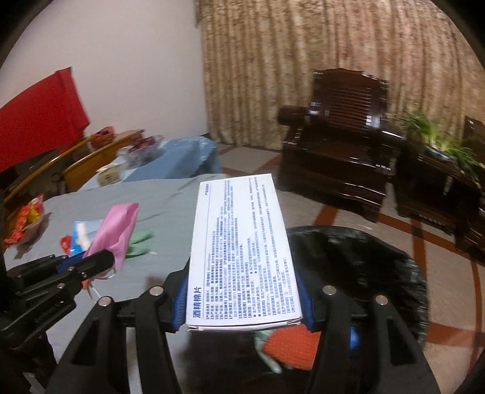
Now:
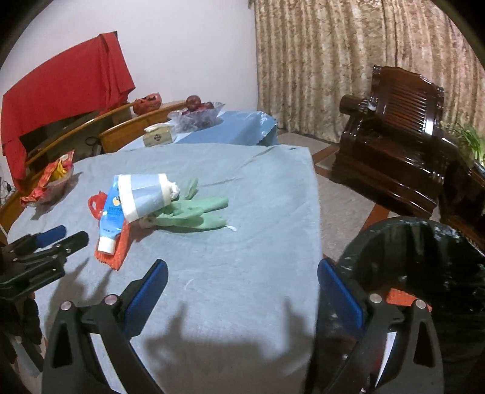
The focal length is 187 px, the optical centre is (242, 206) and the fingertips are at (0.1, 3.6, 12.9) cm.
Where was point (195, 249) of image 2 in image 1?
[128, 270]
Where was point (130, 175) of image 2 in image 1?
[85, 222]
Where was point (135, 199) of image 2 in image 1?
[90, 239]
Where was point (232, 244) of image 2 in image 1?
[152, 264]
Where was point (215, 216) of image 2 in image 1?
[142, 245]
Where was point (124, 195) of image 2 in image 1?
[82, 237]
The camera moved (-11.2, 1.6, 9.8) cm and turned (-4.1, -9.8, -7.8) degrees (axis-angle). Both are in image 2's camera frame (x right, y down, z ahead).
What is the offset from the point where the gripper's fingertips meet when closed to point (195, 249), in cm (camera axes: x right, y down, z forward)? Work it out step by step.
Match in image 1: (128, 270)
Lens distortion: too large to triangulate
Depth by eye ≈ 24.2 cm
Right of the camera ≈ -6.4 cm
Down from the camera ≈ 5.8 cm
Offset = (right, down, depth) − fingertips = (-6.4, 5.8, 24.2) − (0.1, 3.6, 12.9) = (-6.5, 2.2, 11.3) cm
Is that point where the fingertips would close? no
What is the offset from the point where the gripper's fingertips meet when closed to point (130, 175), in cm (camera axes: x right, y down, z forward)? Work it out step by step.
Match in image 1: (85, 222)
Lens distortion: too large to triangulate
Depth by eye ≈ 23.7 cm
Right of the camera ≈ -16.6 cm
Down from the camera ≈ -4.6 cm
Offset = (right, down, depth) − fingertips = (-16.6, -4.6, 23.7) − (0.1, 3.6, 12.9) = (-16.7, -8.2, 10.8) cm
Is that point where the fingertips would close? no
